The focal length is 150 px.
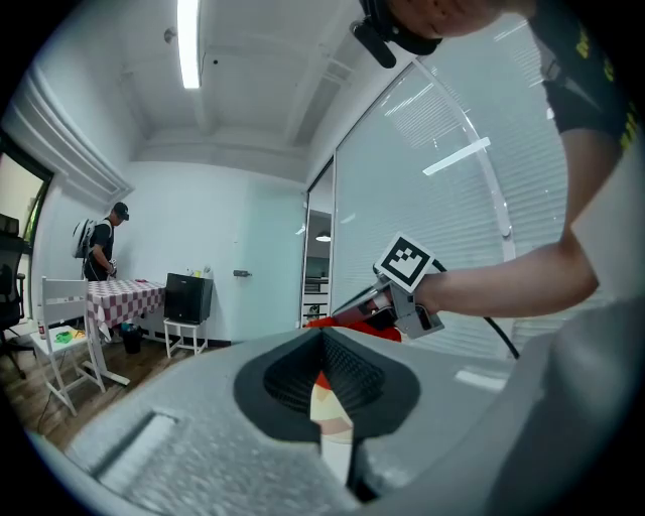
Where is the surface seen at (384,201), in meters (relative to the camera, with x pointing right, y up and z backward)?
(0.359, 0.303, -0.795)

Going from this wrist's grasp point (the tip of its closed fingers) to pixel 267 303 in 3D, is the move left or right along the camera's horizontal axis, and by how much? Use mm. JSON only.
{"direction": "left", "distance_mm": 717}

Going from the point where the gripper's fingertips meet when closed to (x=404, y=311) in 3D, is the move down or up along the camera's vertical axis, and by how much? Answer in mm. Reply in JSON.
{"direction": "down", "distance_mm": 27}

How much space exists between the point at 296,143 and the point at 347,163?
75.00 inches

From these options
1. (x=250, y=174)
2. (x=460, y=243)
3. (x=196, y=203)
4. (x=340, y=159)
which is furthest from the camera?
(x=250, y=174)

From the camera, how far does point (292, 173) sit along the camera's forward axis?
7.680ft

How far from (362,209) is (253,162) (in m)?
2.107

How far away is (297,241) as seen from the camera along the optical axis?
2172 mm

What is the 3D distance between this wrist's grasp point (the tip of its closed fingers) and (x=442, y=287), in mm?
175

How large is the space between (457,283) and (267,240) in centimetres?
206.8

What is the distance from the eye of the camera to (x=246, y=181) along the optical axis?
198.0cm

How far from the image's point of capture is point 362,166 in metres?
1.008

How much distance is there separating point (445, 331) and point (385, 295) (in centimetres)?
46.1

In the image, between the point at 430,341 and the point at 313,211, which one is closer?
the point at 430,341

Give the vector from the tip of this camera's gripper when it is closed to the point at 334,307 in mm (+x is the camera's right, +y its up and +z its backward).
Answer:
(96, -367, -1047)

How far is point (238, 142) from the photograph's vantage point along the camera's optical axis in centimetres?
203.6

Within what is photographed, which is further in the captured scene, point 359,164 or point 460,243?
point 359,164

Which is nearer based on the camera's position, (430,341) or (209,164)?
(430,341)

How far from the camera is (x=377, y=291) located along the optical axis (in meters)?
0.217

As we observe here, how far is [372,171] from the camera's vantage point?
0.904 meters

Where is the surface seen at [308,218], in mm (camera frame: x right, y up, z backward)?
(-182, 557, -2274)

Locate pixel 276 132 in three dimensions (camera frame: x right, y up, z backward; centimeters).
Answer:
(-82.2, 228.1, -232.7)

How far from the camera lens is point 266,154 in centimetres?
221.1

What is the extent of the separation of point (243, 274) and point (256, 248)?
39.2cm

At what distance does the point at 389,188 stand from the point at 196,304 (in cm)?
195.7

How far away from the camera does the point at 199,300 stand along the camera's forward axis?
1.294 metres

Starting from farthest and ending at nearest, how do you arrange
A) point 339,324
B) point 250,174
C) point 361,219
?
point 250,174, point 361,219, point 339,324
